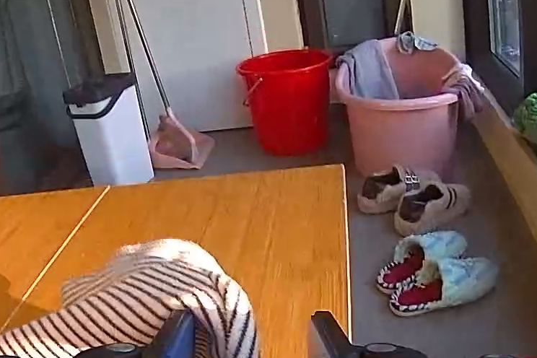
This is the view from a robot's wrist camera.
1. Which side of the image centre has room free of the pink tub seen at [401, 120], left or right?
Left
2. If you counted objects on each side of the photo's vertical midline, which side's count, left or right, would leave out the white bin seen at [109, 134]?
Right
3. Starting from the centre of the picture, which direction leads toward the white bin seen at [109, 134], right or left?
Left
4. If the pink tub seen at [401, 120] were slid sideways to the nearer side edge of the photo, which edge would it reach, right or left?
Right
